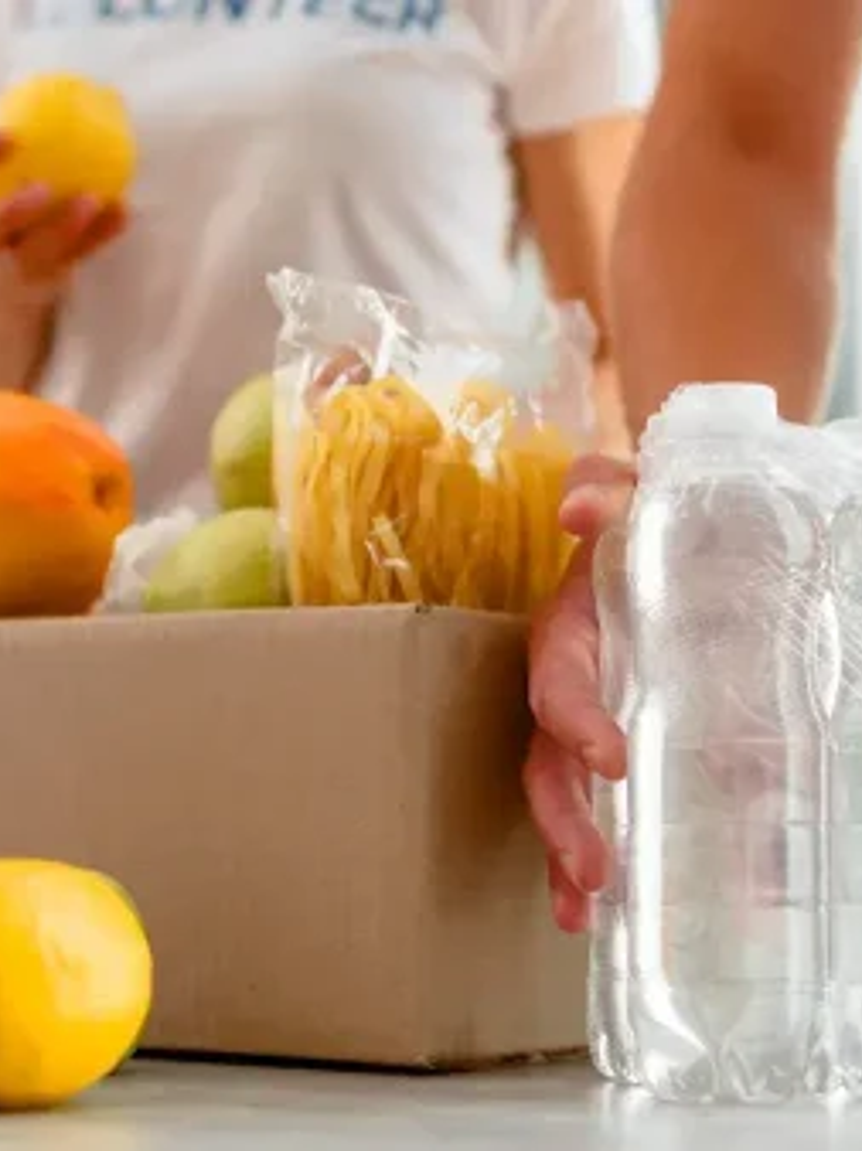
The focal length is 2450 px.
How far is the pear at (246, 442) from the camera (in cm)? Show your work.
Edge pixels: (247, 380), (248, 508)
Physical size ~ 5.9 cm
Size in pixels = sqrt((248 - 247)**2 + (508 - 380)**2) = 128 px
Depth = focal length * physical size / size in pixels = 2450 * 5.9 / 128 = 112.9 cm
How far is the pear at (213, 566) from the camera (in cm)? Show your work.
Edge pixels: (143, 589), (284, 589)
Physical size ~ 6.0 cm
Size in pixels = 284 - 143 = 141 px
Depth = focal length * physical size / size in pixels = 2450 * 6.0 / 141 = 104.3 cm
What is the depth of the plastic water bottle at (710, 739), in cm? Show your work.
Edge pixels: (719, 383), (737, 1098)
Physical size ~ 26.0 cm
Size in pixels = sqrt((737 - 719)**2 + (1098 - 383)**2) = 715 px
Depth = focal length * physical size / size in pixels = 2450 * 26.0 / 715 = 89.1 cm
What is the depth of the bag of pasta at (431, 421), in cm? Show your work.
Edge pixels: (357, 284), (357, 606)
Physical size ~ 13.4 cm
Size in pixels = 606 - 284 = 322 px
Depth = focal length * physical size / size in pixels = 2450 * 13.4 / 322 = 102.0 cm
